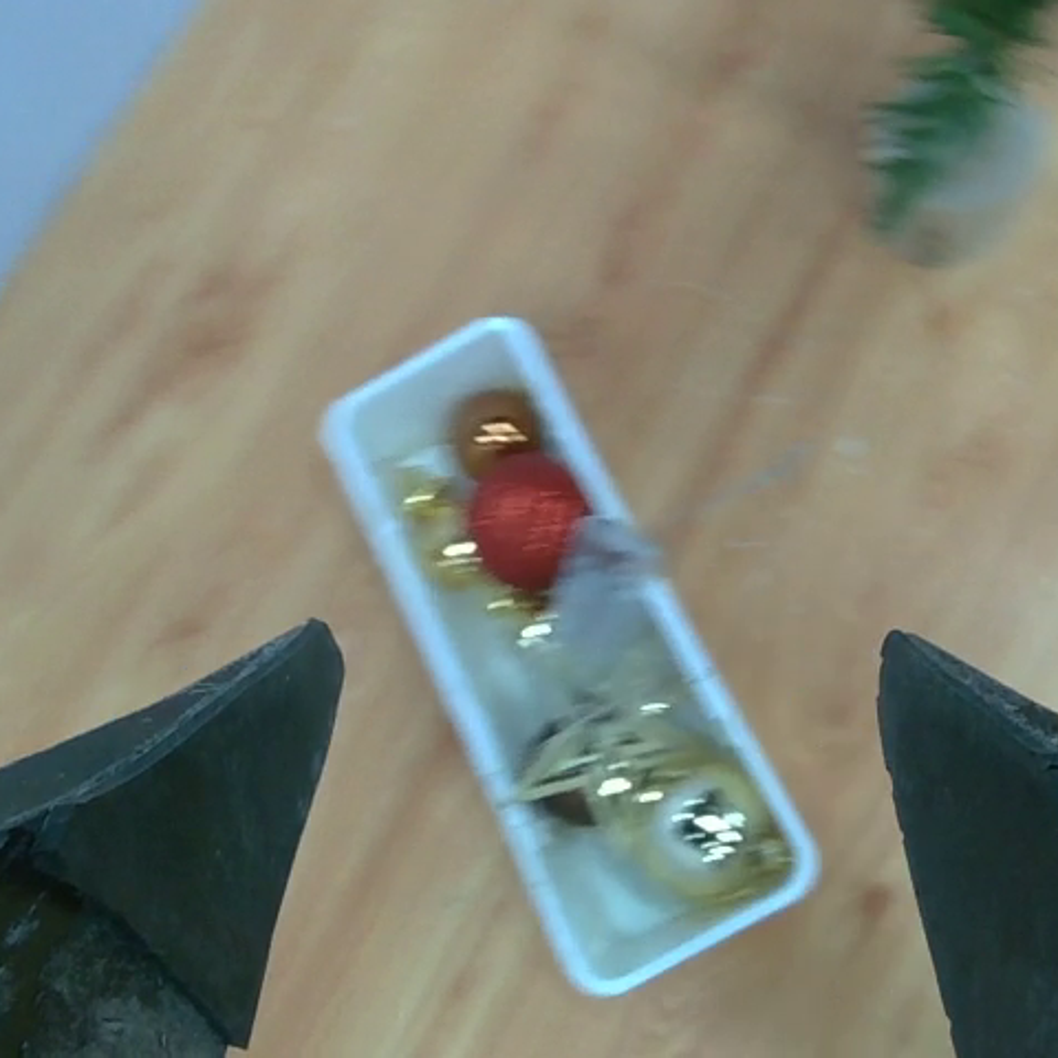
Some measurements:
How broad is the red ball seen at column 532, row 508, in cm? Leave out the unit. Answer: 4.4
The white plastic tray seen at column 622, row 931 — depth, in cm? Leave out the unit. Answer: 36.9
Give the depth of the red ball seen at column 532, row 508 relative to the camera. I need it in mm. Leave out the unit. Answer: 385
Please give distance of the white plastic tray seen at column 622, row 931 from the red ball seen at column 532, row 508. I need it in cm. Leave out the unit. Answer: 17.0
